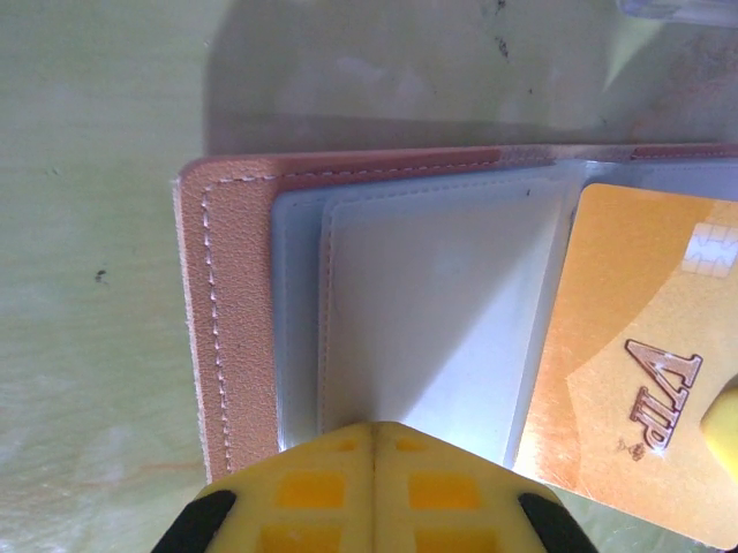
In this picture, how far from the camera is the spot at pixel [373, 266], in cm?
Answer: Approximately 7.6 cm.
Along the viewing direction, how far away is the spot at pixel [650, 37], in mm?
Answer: Estimated at 101 mm.
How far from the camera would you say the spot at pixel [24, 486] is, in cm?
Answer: Looks like 7.2 cm.
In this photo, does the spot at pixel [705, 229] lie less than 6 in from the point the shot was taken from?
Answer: Yes
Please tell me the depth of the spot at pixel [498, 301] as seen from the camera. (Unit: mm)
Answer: About 95 mm from the camera.
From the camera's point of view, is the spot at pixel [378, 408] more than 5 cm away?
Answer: Yes
